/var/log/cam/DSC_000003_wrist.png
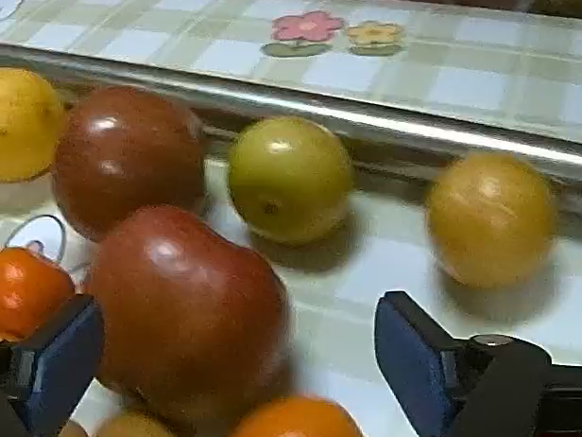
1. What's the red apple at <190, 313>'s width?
roughly 6.4 centimeters
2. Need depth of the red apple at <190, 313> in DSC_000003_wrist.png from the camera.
roughly 19.1 centimeters
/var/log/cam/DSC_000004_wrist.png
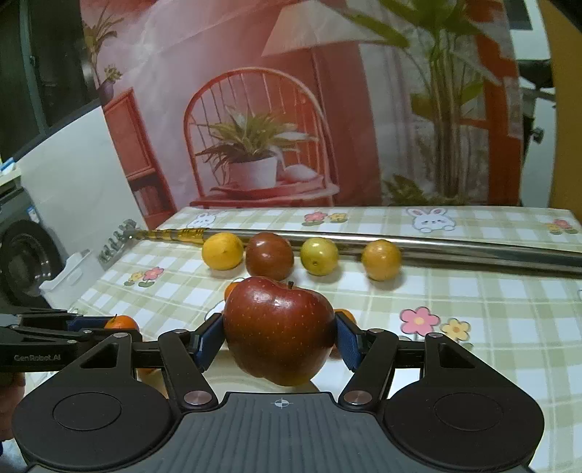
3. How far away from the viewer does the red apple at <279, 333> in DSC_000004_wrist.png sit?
roughly 11.3 centimeters
